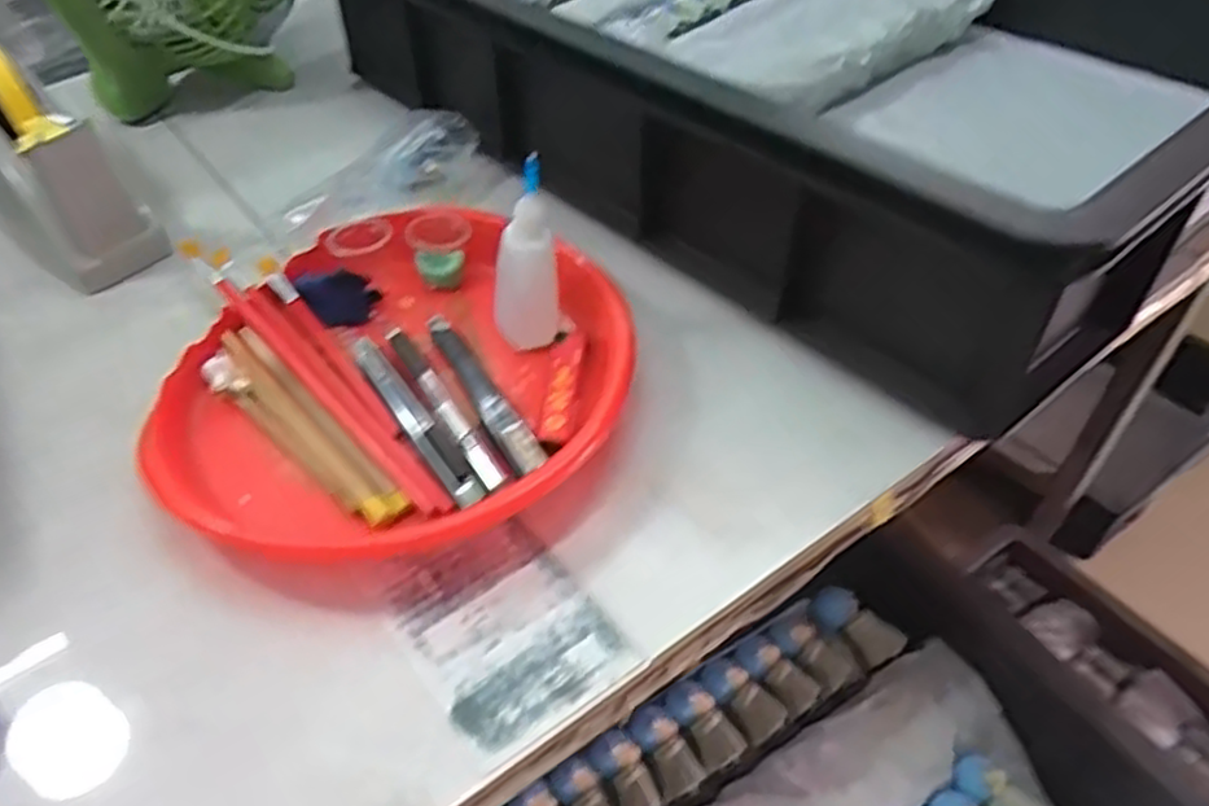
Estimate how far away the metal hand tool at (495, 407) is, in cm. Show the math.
Edges: (432, 318), (536, 469)
Actual size parallel to the image plane ~ 9.7 cm
Apparent size = sqrt((536 - 432)**2 + (469 - 318)**2) = 183 px
Focal length ~ 860 px
Depth = focal length * actual size / apparent size = 860 * 9.7 / 183 = 45.6 cm
